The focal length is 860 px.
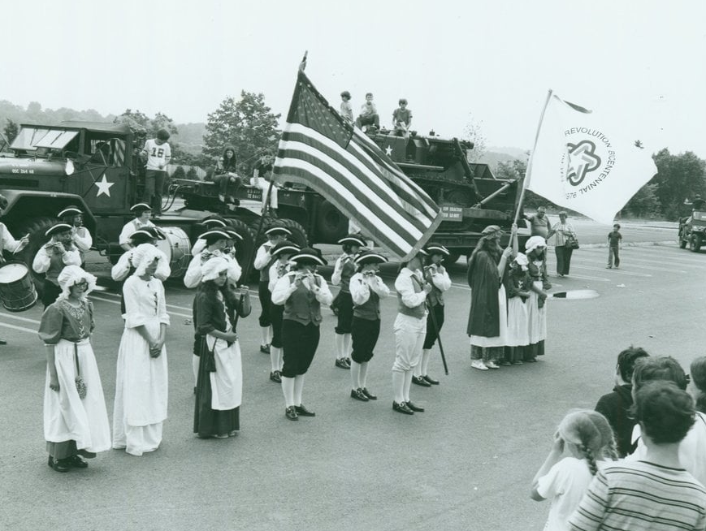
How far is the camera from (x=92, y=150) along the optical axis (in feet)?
53.2

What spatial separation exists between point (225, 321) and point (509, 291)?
200 inches

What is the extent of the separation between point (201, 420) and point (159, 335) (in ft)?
2.94

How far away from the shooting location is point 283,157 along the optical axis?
8.24 meters

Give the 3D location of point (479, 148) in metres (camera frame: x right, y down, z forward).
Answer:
(7.45, -6.85, 51.05)

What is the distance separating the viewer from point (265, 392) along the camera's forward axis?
31.8 feet

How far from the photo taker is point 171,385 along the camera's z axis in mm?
9683

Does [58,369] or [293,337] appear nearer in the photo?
[58,369]

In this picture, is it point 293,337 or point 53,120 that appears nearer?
point 293,337

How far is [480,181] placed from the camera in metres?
23.4

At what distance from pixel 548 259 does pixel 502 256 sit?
16276 mm

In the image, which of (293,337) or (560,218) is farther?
(560,218)

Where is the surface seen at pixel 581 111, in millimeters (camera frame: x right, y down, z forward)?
(2425, -1635, 9264)

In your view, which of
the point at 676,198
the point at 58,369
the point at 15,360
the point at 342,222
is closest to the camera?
the point at 58,369

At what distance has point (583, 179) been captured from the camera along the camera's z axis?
8911 mm

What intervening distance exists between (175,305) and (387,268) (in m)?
8.16

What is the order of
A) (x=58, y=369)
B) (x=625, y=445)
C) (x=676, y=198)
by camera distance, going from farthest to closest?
1. (x=676, y=198)
2. (x=58, y=369)
3. (x=625, y=445)

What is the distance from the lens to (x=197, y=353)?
8.89 m

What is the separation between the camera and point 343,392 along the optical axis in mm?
9847

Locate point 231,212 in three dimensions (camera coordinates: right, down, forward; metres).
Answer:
(-2.62, -1.15, 18.59)

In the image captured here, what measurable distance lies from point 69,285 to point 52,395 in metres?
0.89

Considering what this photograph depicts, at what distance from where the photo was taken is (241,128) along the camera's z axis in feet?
189

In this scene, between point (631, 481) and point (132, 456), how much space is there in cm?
499
